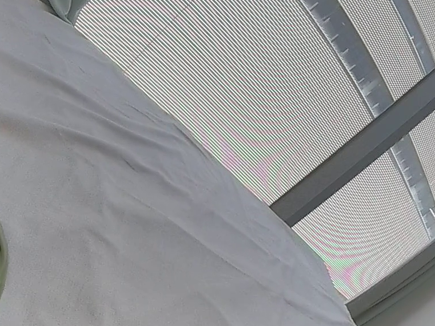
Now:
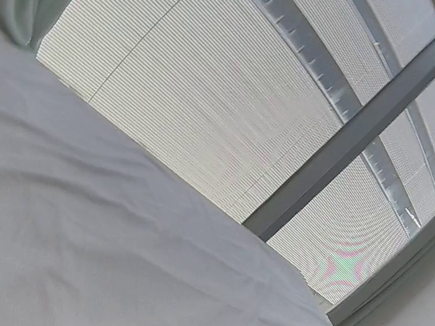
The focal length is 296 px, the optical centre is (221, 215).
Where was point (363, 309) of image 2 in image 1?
[379, 305]
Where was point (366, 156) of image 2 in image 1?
[393, 152]
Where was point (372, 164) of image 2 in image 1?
[400, 161]
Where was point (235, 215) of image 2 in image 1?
[261, 199]
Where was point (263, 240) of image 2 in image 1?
[288, 225]
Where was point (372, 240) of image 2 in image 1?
[394, 236]
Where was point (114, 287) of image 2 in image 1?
[150, 252]
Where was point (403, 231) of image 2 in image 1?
[425, 232]
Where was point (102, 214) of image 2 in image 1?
[138, 181]
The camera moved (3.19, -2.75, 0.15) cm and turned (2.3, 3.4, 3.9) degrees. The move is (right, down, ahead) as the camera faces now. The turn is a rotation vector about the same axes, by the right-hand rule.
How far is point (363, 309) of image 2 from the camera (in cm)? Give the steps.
Same point in image 1: (379, 305)
Lens distortion: too large to triangulate
Depth by eye ~ 188.3 cm
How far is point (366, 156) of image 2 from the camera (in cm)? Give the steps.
Same point in image 1: (393, 152)
Lens distortion: too large to triangulate
Depth by eye ~ 145.3 cm
